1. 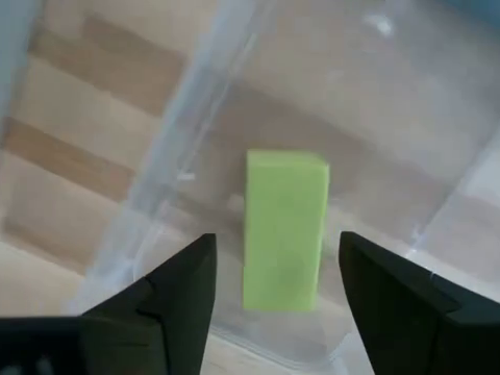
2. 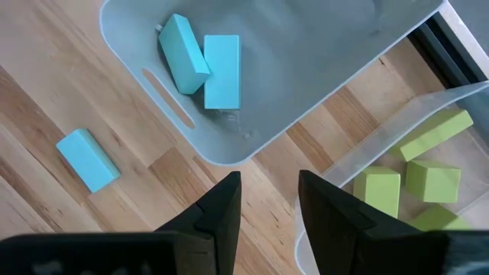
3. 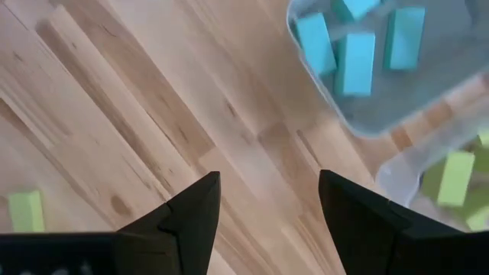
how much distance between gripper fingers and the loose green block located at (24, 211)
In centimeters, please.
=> 36.6
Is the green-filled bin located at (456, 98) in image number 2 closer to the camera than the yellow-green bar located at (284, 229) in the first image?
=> no
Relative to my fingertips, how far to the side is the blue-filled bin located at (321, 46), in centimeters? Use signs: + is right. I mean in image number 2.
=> 5.6
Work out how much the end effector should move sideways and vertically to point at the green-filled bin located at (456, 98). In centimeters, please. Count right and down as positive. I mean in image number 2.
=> 13.6, -2.2
